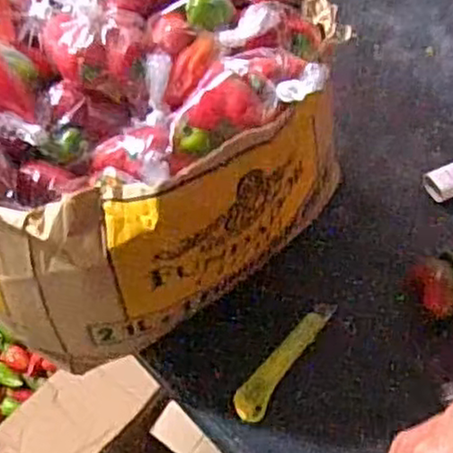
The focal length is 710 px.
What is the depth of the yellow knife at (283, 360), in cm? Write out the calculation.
Opposite edges: (321, 303), (241, 421)
Real size across the line of sight ≈ 14.3 cm
Apparent size = √((321 − 241)² + (421 − 303)²) = 143 px
Depth = focal length × real size ÷ apparent size = 710 × 14.3 ÷ 143 = 71.0 cm
